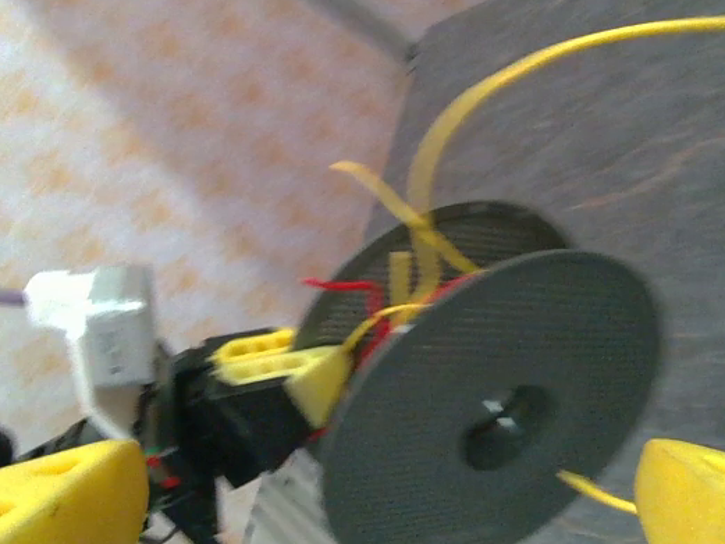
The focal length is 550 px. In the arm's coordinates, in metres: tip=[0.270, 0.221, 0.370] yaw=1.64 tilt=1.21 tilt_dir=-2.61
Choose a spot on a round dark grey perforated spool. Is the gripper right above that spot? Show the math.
Round dark grey perforated spool: at (555, 322)
Going straight down, the gripper lands: right of the picture
Gap right in the picture ≈ -0.049 m
Gap up in the picture ≈ 0.084 m
Picture right, in the arm's axes = (cos(yaw), sin(yaw)) = (cos(1.64), sin(1.64)) = (-0.069, 0.998)
Picture up, in the arm's axes = (-sin(yaw), cos(yaw)) = (-0.998, -0.069)
Move = gap right · picture right + gap up · picture up = -0.049 · (-0.069, 0.998) + 0.084 · (-0.998, -0.069) = (-0.080, -0.055) m
Goal = tip + move = (0.270, 0.221) + (-0.080, -0.055) = (0.190, 0.166) m
Distance to move = √((-0.080)² + (-0.055)²) = 0.097 m
Lined up (within 0.02 m)? 0.097 ≥ 0.02, so no
